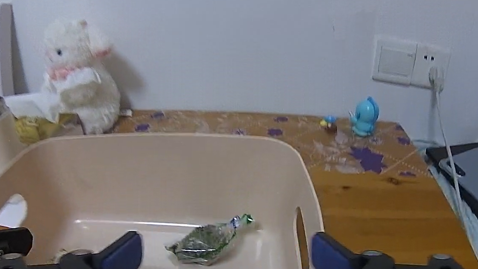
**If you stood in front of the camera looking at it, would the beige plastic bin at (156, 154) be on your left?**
no

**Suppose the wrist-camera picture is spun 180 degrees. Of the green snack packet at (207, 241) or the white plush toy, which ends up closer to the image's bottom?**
the white plush toy

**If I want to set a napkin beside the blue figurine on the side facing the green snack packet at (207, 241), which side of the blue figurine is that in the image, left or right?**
left

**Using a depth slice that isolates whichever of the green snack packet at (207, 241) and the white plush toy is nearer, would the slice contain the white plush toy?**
no

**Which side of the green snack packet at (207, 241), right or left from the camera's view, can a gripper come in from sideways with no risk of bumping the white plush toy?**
right

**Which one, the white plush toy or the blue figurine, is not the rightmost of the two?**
the white plush toy

